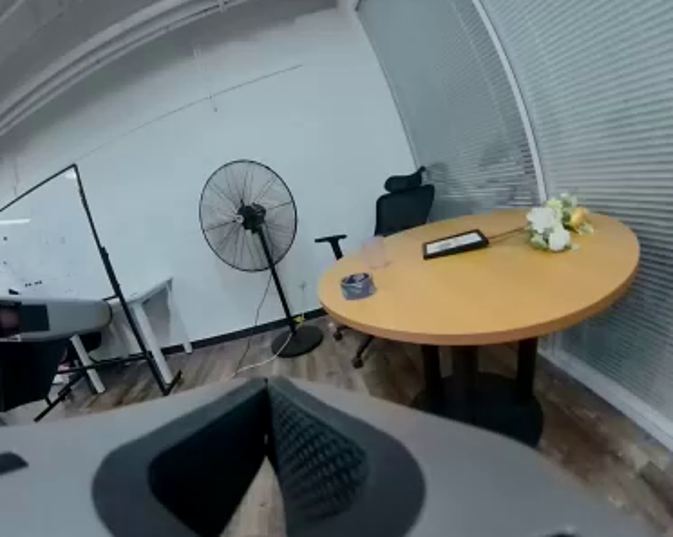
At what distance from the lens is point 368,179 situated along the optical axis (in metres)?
2.14

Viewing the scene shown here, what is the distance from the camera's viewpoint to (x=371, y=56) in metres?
1.83

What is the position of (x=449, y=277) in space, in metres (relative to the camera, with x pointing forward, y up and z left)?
(0.703, -0.025, -0.287)

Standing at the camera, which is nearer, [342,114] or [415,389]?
[415,389]

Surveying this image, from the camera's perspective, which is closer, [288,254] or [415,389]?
[415,389]

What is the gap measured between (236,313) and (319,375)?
3.404ft

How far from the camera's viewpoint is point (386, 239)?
128.7 centimetres

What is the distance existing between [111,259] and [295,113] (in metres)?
2.13

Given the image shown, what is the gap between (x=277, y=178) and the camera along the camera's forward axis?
5.460 feet

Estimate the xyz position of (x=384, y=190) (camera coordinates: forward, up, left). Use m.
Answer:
(2.165, 0.609, -0.394)

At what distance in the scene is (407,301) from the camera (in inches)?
25.30

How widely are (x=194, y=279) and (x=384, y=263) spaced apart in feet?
6.05

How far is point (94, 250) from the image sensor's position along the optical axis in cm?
128.3

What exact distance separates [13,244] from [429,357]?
2.85 m

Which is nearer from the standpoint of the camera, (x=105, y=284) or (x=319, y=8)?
(x=105, y=284)

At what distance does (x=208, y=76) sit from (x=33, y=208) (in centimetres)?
176.1

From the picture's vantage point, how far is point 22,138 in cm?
149.4

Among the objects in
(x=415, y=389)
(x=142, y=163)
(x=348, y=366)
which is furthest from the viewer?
(x=142, y=163)

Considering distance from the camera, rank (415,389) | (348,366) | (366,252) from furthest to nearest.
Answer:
1. (348,366)
2. (415,389)
3. (366,252)

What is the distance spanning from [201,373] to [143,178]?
1.73 meters

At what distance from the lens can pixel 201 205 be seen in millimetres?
1711

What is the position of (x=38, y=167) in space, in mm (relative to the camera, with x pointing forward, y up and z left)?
(1618, 1016, 2967)

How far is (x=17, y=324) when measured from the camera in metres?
0.10
